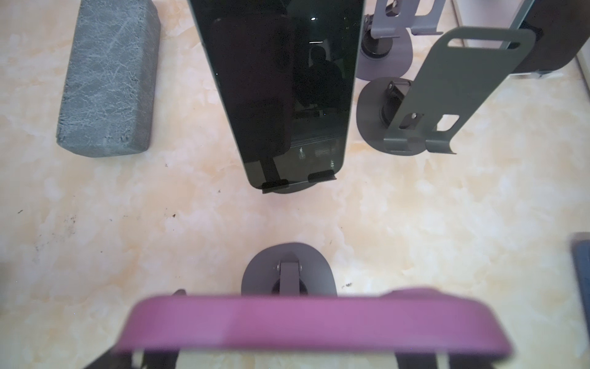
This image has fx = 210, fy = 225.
How far must the jaws travel forward to reach the level of the grey round-based phone stand at pixel (289, 271) in inches? Reply in plain English.
=> The remaining forward travel before the fingers are even with the grey round-based phone stand at pixel (289, 271) is 2.3 inches.
